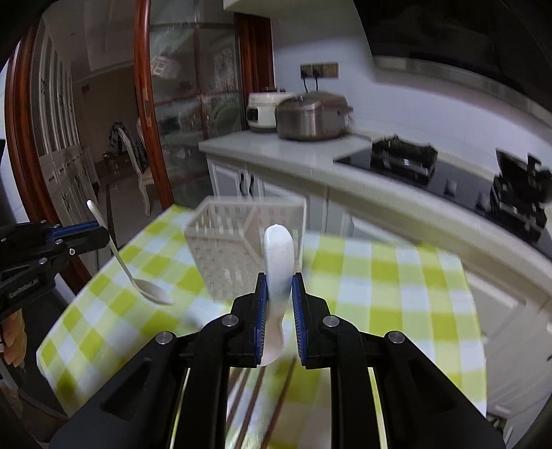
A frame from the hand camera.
Can you tell how far the spot at (126, 278) is from the camera, in inches? approximately 14.5 inches
What's the distance from my viewpoint to the spot at (111, 146), in inches? approximately 62.2 inches
dist the spot at (363, 284) to the spot at (126, 355), in inches? approximately 16.5 inches
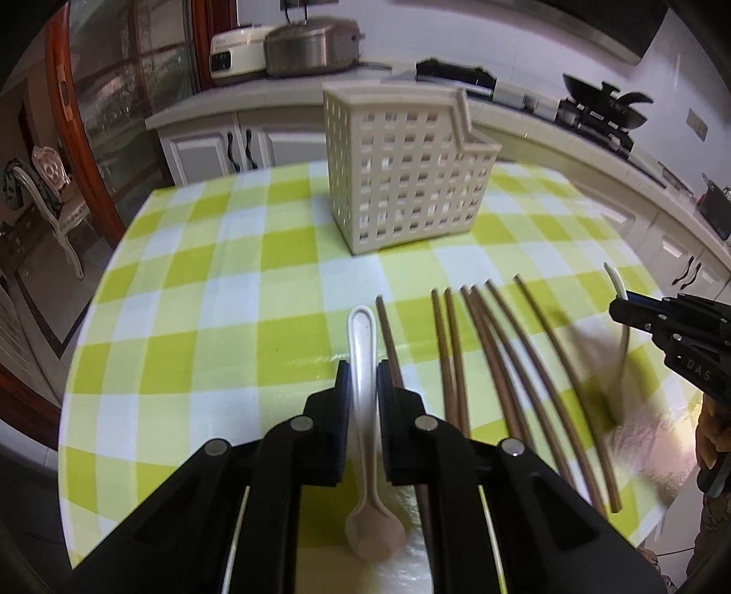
Can you tell how far the spot at (449, 374) is from the camera, in inches? approximately 7.5 inches
What's the distance from my viewpoint to the spot at (540, 105), in inches? approximately 17.5 inches
dist the spot at (449, 374) to the spot at (540, 105), in inches? approximately 26.5 inches
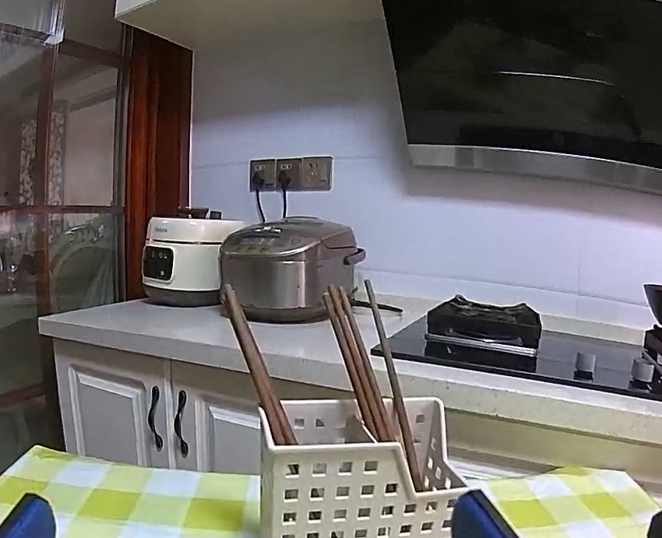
Can you tell how far the spot at (47, 209) is from the camera, in inches? approximately 45.5 inches
What's the distance from my viewpoint to the spot at (264, 494), in inches? approximately 12.1 inches
dist the spot at (554, 516) to the spot at (264, 494), in inches? approximately 13.7 inches
